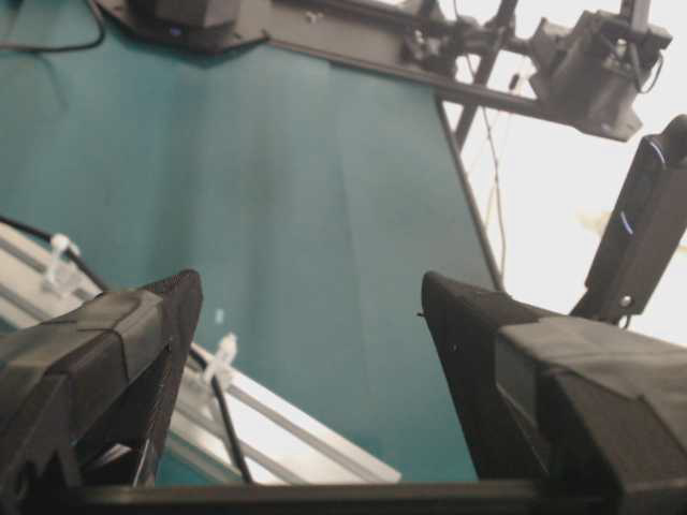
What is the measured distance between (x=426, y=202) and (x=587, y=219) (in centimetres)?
19.6

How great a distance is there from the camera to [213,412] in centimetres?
40.7

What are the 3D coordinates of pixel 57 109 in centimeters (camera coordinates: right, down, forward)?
(-23.7, -12.5, 59.3)

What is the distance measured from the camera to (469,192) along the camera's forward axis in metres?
0.699

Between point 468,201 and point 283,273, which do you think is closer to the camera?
point 283,273

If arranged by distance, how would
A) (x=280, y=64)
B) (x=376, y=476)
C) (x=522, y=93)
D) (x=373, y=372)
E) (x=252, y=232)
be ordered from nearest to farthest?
1. (x=376, y=476)
2. (x=373, y=372)
3. (x=252, y=232)
4. (x=280, y=64)
5. (x=522, y=93)

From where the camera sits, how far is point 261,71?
0.740 m

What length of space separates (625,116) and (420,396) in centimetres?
54.2

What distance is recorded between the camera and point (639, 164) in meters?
0.411

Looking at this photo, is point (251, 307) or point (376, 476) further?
point (251, 307)

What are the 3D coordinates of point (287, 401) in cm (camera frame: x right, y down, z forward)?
(-2.9, 10.0, 46.0)

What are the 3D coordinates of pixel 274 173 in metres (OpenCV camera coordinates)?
(-0.051, -0.073, 0.626)

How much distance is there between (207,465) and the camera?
1.303 ft

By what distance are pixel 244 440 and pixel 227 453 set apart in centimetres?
1.3

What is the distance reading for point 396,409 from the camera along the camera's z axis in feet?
1.591

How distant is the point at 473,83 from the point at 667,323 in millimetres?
388

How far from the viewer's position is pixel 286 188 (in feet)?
2.022

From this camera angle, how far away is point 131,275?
494mm

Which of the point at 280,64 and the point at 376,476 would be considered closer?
the point at 376,476

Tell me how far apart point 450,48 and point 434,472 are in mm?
605

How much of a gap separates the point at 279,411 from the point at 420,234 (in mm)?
265

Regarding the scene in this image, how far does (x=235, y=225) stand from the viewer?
0.563m

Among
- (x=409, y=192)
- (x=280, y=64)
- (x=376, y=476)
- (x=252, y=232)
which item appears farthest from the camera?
(x=280, y=64)
